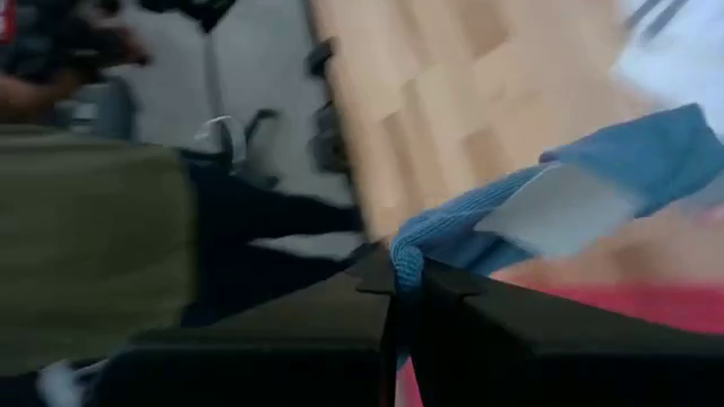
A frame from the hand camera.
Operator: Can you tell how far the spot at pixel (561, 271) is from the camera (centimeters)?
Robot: about 32.5 cm
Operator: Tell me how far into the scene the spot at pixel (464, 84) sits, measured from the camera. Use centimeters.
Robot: about 39.9 cm
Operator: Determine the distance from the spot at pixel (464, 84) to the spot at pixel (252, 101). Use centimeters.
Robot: about 188.4 cm
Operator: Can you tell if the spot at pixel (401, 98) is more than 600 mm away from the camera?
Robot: no
